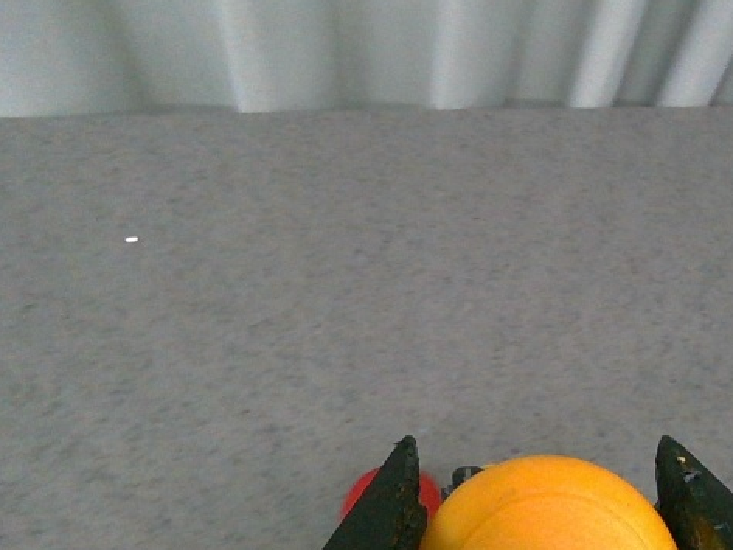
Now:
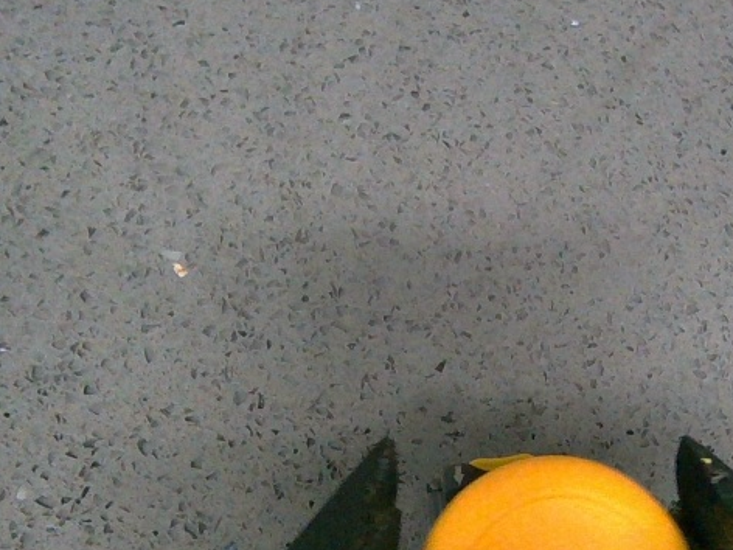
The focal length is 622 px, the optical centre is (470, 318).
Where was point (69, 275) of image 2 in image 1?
hidden
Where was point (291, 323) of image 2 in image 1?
hidden
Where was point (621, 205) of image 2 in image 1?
out of view
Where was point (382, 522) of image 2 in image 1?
on the gripper
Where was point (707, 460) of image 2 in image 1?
on the gripper
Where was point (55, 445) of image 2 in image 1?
out of view
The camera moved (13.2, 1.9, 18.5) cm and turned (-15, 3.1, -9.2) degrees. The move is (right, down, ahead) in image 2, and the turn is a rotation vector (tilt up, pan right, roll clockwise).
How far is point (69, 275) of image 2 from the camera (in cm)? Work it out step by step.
Same point in image 1: hidden, so can't triangulate
Depth by eye ~ 15.0 cm
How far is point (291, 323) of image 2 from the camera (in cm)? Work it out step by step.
Same point in image 1: hidden, so can't triangulate
Depth by eye ~ 15.9 cm
